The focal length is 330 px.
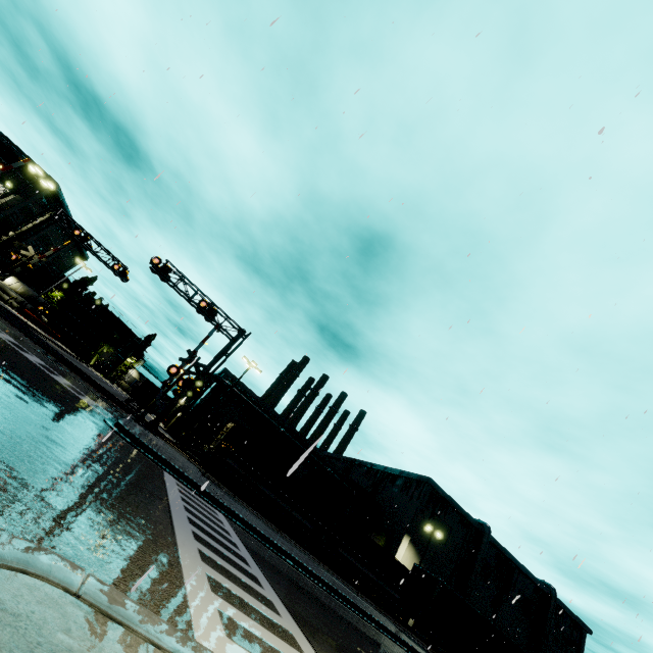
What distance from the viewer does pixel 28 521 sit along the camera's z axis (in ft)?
9.53

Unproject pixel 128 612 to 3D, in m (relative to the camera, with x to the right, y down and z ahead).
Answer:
(-1.30, 1.88, 2.14)

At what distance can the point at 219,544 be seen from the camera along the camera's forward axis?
757 cm

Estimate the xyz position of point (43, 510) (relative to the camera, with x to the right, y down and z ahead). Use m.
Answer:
(-2.83, 1.84, 3.27)

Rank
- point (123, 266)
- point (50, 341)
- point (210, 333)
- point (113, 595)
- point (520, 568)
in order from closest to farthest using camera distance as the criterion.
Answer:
point (113, 595) < point (210, 333) < point (123, 266) < point (50, 341) < point (520, 568)

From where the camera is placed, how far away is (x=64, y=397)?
34.9 feet

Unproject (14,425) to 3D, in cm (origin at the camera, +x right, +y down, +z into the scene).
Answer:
(-465, 148, 487)

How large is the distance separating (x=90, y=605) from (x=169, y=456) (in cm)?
1450

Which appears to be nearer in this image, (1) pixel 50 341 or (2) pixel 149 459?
(2) pixel 149 459

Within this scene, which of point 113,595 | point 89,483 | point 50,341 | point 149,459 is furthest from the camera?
point 50,341

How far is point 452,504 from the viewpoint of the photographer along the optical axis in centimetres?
4578

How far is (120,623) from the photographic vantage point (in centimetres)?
203

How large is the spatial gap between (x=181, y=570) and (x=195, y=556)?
115cm

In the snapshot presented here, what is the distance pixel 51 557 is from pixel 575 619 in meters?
79.3

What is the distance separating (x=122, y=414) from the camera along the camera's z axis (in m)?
20.3

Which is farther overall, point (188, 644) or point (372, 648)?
point (372, 648)

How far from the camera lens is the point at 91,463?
235 inches

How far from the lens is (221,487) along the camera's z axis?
22.2 m

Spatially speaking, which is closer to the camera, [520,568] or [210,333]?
[210,333]

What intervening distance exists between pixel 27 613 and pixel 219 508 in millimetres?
12765

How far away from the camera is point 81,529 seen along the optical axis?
11.4 feet

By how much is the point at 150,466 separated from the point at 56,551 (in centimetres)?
867

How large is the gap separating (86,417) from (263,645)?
8.91 metres
